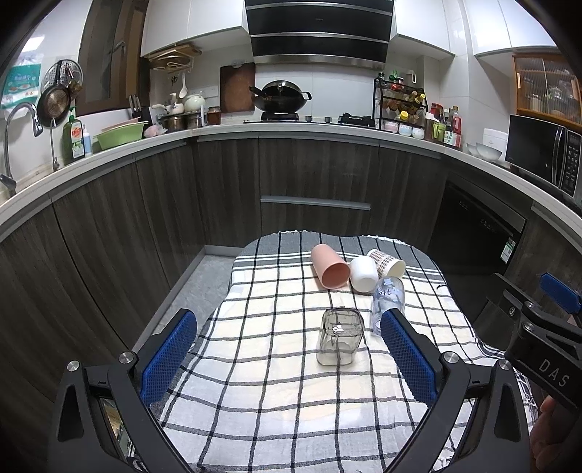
Q1. Answer down or up: on screen, which way is the cloth seen at [251, 400] from the white cup seen at [362, 266]?
A1. down

Q2. Which direction, right or left, gets the white cup seen at [362, 266] over to the cloth seen at [251, 400]?
A2. left

Q3. What depth direction, closer to the camera or farther from it, takes the cloth seen at [251, 400] to the pink cup seen at [332, 270]?
A3. farther

Q4. Is the pink cup seen at [332, 270] too wide to grasp if the fingers open to 0.15 m?
A4. no

Q5. camera frame: the location of the white cup seen at [362, 266] relative to the pink cup seen at [332, 270], as left/right, up/down, forward/back distances? Give it in m.
A5. right by 0.065, then up by 0.010, then back by 0.041

